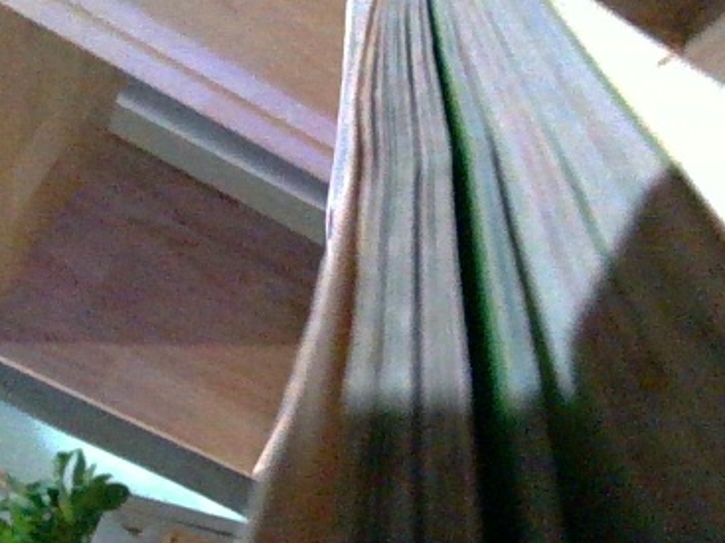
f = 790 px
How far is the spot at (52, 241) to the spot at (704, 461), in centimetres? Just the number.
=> 89.4
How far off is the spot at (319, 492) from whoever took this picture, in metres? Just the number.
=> 0.066
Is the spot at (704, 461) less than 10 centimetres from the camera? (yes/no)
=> yes
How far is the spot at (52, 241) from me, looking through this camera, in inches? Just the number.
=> 34.5
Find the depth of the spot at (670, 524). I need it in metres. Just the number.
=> 0.064
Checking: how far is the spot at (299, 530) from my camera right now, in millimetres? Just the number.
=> 64
